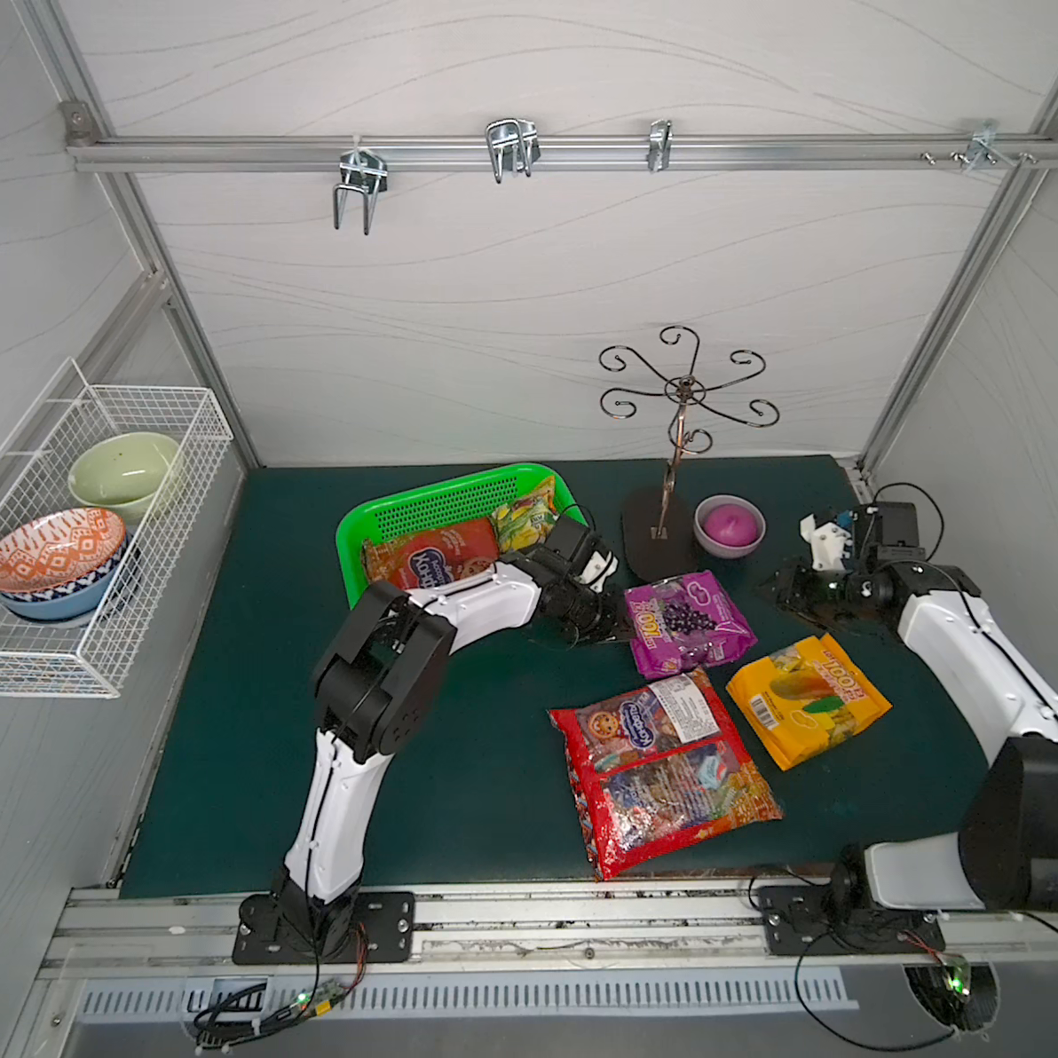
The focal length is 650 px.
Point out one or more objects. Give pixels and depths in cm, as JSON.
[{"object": "purple snack bag", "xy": [685, 625], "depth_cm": 95.8}, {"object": "large red candy bag", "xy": [657, 769], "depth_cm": 82.7}, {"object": "red cookie bag", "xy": [407, 560], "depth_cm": 102.1}, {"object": "green plastic basket", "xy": [473, 499], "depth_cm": 110.8}, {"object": "blue bowl", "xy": [82, 596], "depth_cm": 58.3}, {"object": "orange patterned bowl", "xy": [54, 548], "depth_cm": 65.0}]
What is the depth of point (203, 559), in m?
1.099
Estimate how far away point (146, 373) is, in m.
0.953
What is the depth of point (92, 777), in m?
0.814
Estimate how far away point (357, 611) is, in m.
0.568
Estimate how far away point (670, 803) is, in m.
0.801
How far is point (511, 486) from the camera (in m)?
1.122
